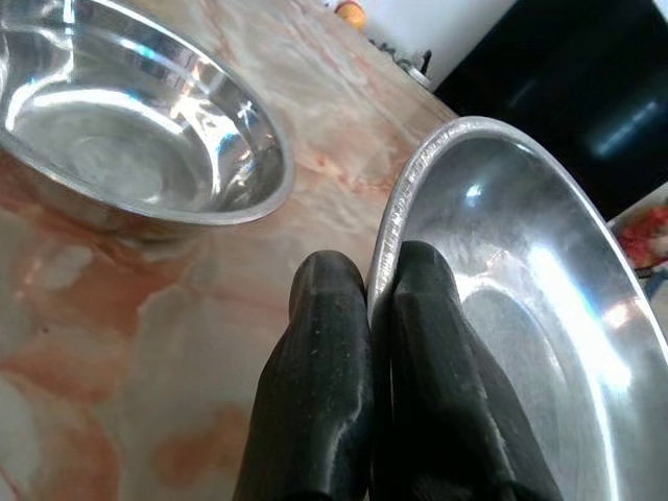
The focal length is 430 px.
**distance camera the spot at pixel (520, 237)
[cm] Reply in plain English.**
The spot at pixel (520, 237) lies at roughly 18.8 cm from the camera.

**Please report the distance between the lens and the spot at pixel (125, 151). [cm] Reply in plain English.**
The spot at pixel (125, 151) is at a depth of 20.8 cm.

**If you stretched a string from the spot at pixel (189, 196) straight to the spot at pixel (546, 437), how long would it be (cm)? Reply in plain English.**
The distance of the spot at pixel (189, 196) from the spot at pixel (546, 437) is about 19.2 cm.

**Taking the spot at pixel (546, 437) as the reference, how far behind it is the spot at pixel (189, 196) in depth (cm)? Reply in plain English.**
How much farther the spot at pixel (189, 196) is than the spot at pixel (546, 437) from the camera: 4.9 cm.

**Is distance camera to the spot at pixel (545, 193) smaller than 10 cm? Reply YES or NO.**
NO

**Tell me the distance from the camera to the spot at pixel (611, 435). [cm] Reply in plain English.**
The spot at pixel (611, 435) has a depth from the camera of 18.7 cm.

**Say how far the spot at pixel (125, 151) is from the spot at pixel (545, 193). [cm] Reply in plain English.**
Measured in 3D, the distance from the spot at pixel (125, 151) to the spot at pixel (545, 193) is 19.5 cm.

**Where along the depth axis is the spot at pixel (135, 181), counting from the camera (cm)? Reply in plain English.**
From where the picture was taken, the spot at pixel (135, 181) is about 20.2 cm away.

